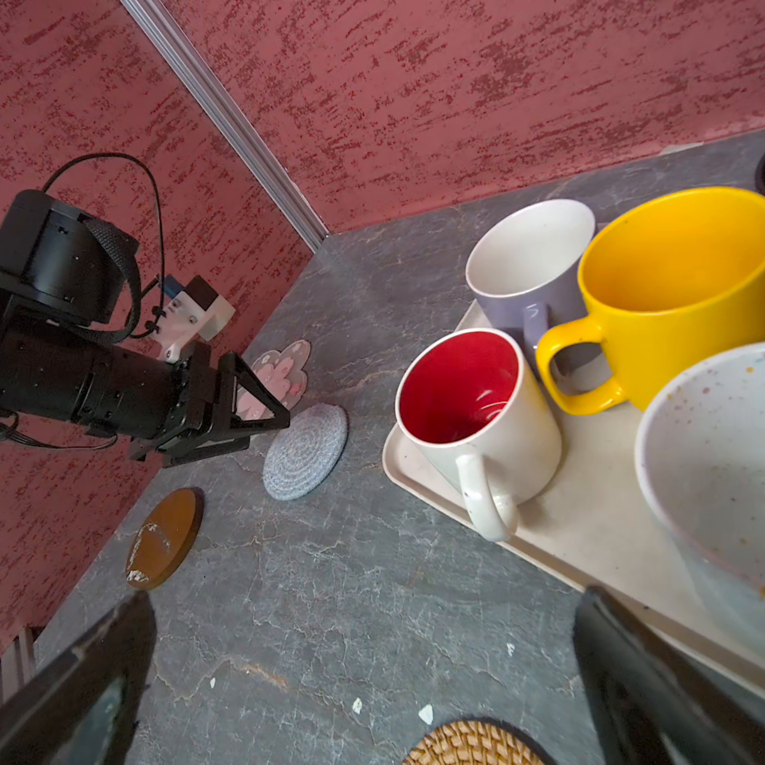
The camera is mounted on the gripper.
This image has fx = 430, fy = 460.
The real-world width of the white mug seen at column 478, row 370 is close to 72 millimetres.
